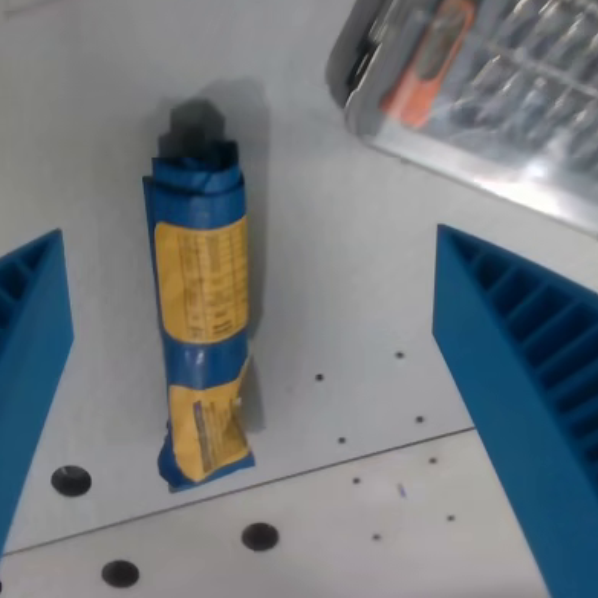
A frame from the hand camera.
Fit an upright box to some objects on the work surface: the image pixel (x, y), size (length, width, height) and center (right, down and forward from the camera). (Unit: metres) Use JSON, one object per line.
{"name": "blue yellow wrapped tube", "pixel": [195, 207], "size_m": [0.146, 0.037, 0.034], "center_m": [-0.039, 0.008, 0.364]}

